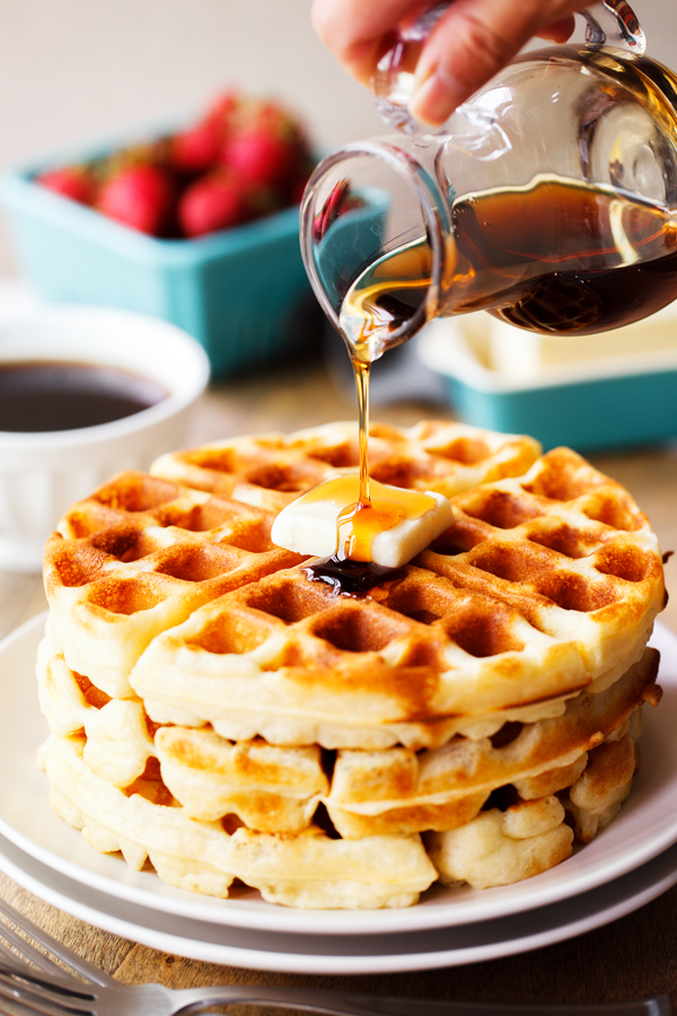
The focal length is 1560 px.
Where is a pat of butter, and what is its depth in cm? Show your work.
Pixel: (384, 543)
Opposite edges: (273, 523), (451, 518)
Apparent size = √((451 - 273)² + (523 - 518)²) = 178 px
Real size ≈ 5.0 cm
Distance = focal length × real size / apparent size = 1560 × 5.0 / 178 = 43.8 cm
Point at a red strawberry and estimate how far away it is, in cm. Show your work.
Pixel: (138, 198)
Opposite edges: (102, 186), (170, 207)
Apparent size = √((170 - 102)² + (207 - 186)²) = 71 px
Real size ≈ 3.4 cm
Distance = focal length × real size / apparent size = 1560 × 3.4 / 71 = 74.7 cm
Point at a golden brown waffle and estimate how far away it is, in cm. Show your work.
Pixel: (350, 681)
Opposite edges: (43, 694), (652, 654)
Apparent size = √((652 - 43)² + (694 - 654)²) = 610 px
Real size ≈ 15.9 cm
Distance = focal length × real size / apparent size = 1560 × 15.9 / 610 = 40.7 cm
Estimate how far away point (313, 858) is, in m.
0.389
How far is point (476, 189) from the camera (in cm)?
41.0
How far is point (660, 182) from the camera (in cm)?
41.2
